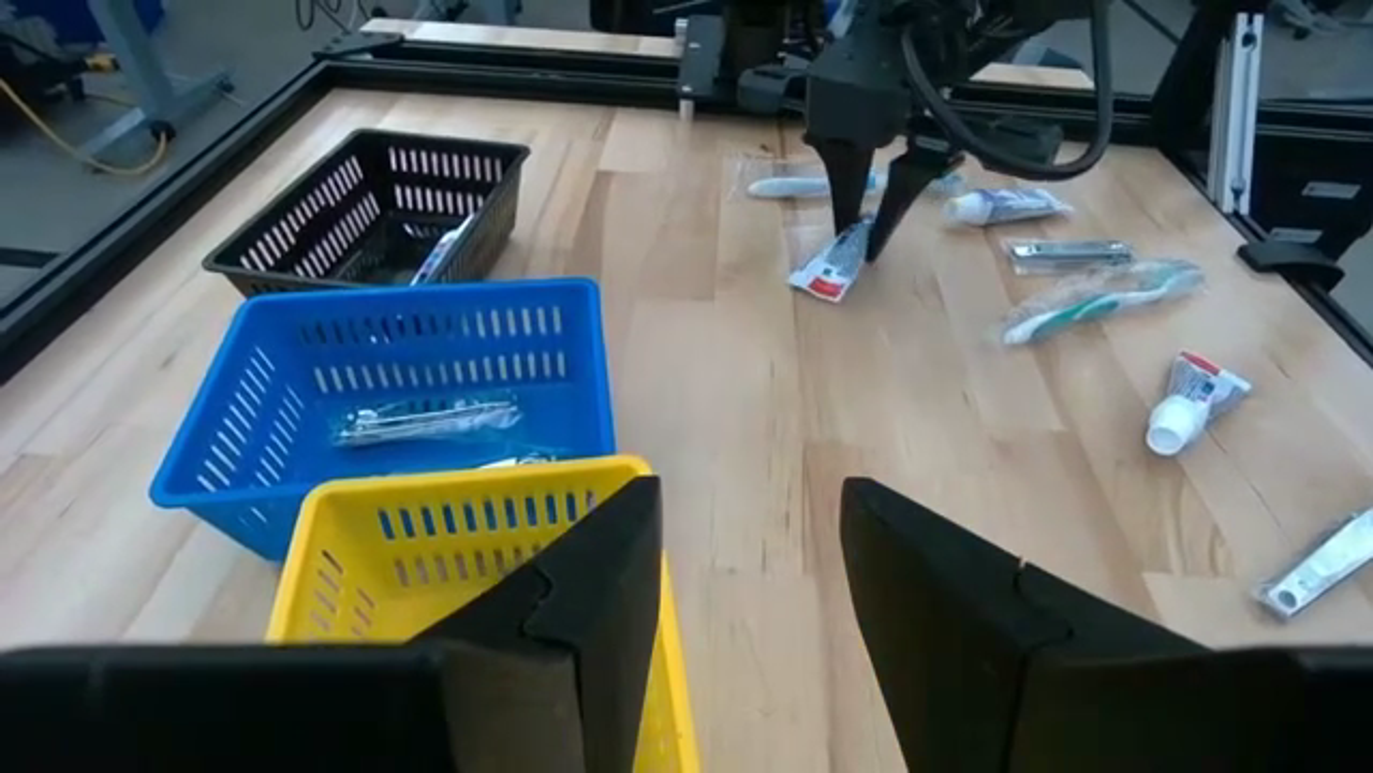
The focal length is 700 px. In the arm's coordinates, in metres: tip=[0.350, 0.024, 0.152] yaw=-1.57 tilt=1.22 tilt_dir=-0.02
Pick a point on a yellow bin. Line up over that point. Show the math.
Yellow bin: at (397, 555)
Going straight down, the gripper lands: below the image
Gap right in the image: about -0.110 m
Gap up in the image: about 0.080 m
Image right, in the arm's axes = (cos(yaw), sin(yaw)) = (cos(-1.57), sin(-1.57)) = (0.001, -1.000)
Image up, in the arm's axes = (-sin(yaw), cos(yaw)) = (1.000, 0.001)
Move = gap right * image right + gap up * image up = -0.110 * (0.001, -1.000) + 0.080 * (1.000, 0.001) = (0.080, 0.110) m
Goal = tip + move = (0.350, 0.024) + (0.080, 0.110) = (0.430, 0.134) m
Distance to move = sqrt(0.080^2 + 0.110^2) = 0.136 m
Lined up before moving (within 0.02 m)? 0.136 >= 0.02, so no
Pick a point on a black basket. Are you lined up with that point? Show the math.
Black basket: at (355, 224)
Going straight down, the gripper lands: below the image
Gap right in the image: about -0.209 m
Gap up in the image: about 0.312 m
Image right, in the arm's axes = (cos(yaw), sin(yaw)) = (cos(-1.57), sin(-1.57)) = (0.001, -1.000)
Image up, in the arm's axes = (-sin(yaw), cos(yaw)) = (1.000, 0.001)
Move = gap right * image right + gap up * image up = -0.209 * (0.001, -1.000) + 0.312 * (1.000, 0.001) = (0.312, 0.209) m
Goal = tip + move = (0.350, 0.024) + (0.312, 0.209) = (0.662, 0.233) m
Distance to move = sqrt(0.312^2 + 0.209^2) = 0.376 m
Lined up (within 0.02 m)? 0.376 >= 0.02, so no
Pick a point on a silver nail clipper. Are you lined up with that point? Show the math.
Silver nail clipper: at (1314, 580)
Going straight down, the gripper lands: below the image
Gap right in the image: about 0.251 m
Gap up in the image: about 0.095 m
Image right, in the arm's axes = (cos(yaw), sin(yaw)) = (cos(-1.57), sin(-1.57)) = (0.001, -1.000)
Image up, in the arm's axes = (-sin(yaw), cos(yaw)) = (1.000, 0.001)
Move = gap right * image right + gap up * image up = 0.251 * (0.001, -1.000) + 0.095 * (1.000, 0.001) = (0.095, -0.251) m
Goal = tip + move = (0.350, 0.024) + (0.095, -0.251) = (0.445, -0.227) m
Distance to move = sqrt(0.095^2 + (-0.251)^2) = 0.268 m
Lined up (within 0.02 m)? 0.268 >= 0.02, so no
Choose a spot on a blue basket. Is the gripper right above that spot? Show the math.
Blue basket: at (331, 353)
Going straight down, the gripper lands: below the image
Gap right in the image: about -0.172 m
Gap up in the image: about 0.183 m
Image right, in the arm's axes = (cos(yaw), sin(yaw)) = (cos(-1.57), sin(-1.57)) = (0.001, -1.000)
Image up, in the arm's axes = (-sin(yaw), cos(yaw)) = (1.000, 0.001)
Move = gap right * image right + gap up * image up = -0.172 * (0.001, -1.000) + 0.183 * (1.000, 0.001) = (0.183, 0.172) m
Goal = tip + move = (0.350, 0.024) + (0.183, 0.172) = (0.533, 0.196) m
Distance to move = sqrt(0.183^2 + 0.172^2) = 0.251 m
Lined up (within 0.02 m)? 0.251 >= 0.02, so no
